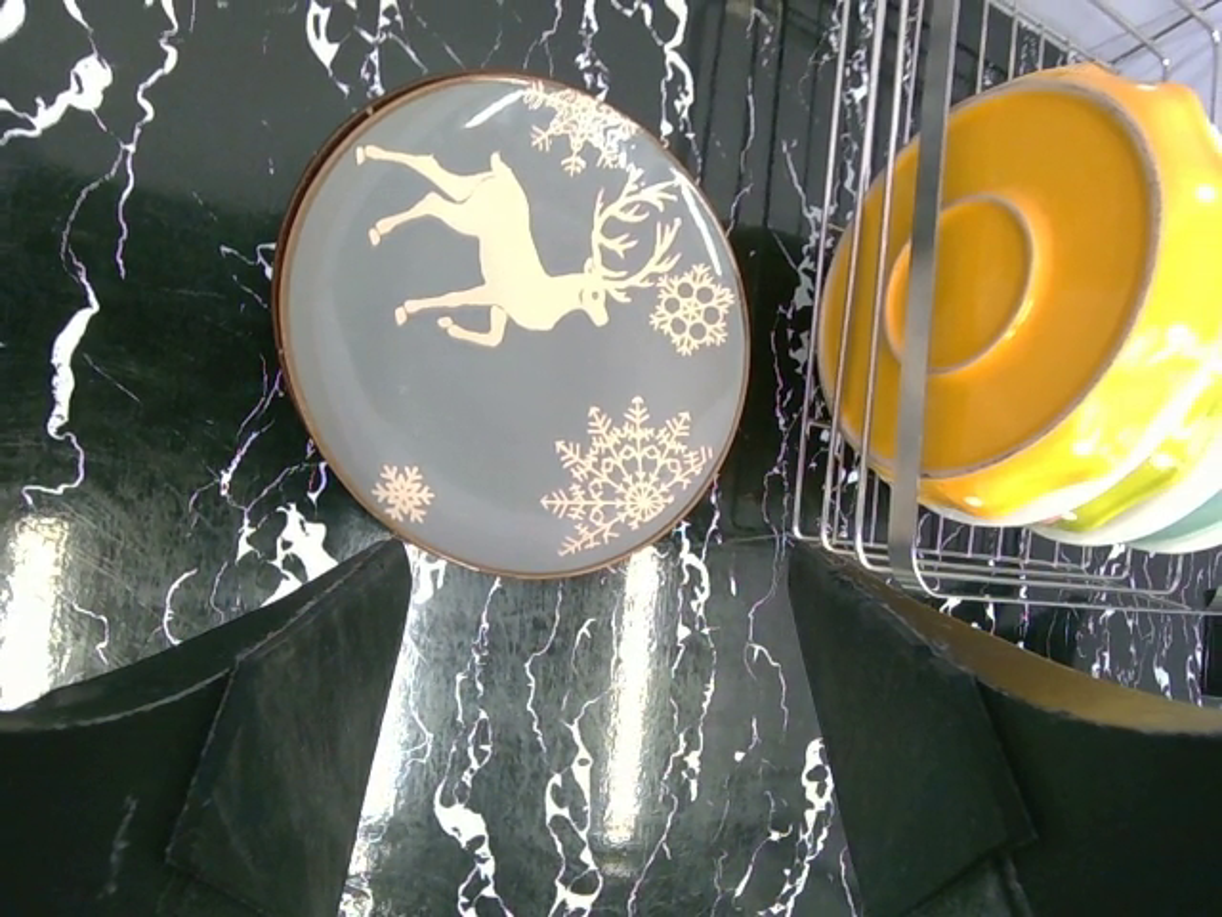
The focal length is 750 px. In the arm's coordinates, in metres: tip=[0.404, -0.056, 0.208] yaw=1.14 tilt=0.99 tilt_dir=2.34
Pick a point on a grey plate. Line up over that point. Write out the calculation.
Grey plate: pixel (510, 314)
Where the gripper would land: (407, 524)
Gap right in the picture ≈ 0.045 m
Gap up in the picture ≈ 0.090 m
Picture right, in the arm's axes = (cos(yaw), sin(yaw)) = (cos(1.14), sin(1.14)) = (0.418, 0.909)
Picture up, in the arm's axes = (-sin(yaw), cos(yaw)) = (-0.909, 0.418)
Move = gap right * picture right + gap up * picture up = 0.045 * (0.418, 0.909) + 0.090 * (-0.909, 0.418) = (-0.063, 0.079) m
Goal = tip + move = (0.404, -0.056) + (-0.063, 0.079) = (0.341, 0.023) m
Distance to move = sqrt((-0.063)^2 + 0.079^2) = 0.101 m
Lined up before moving (within 0.02 m)? 0.101 >= 0.02, so no
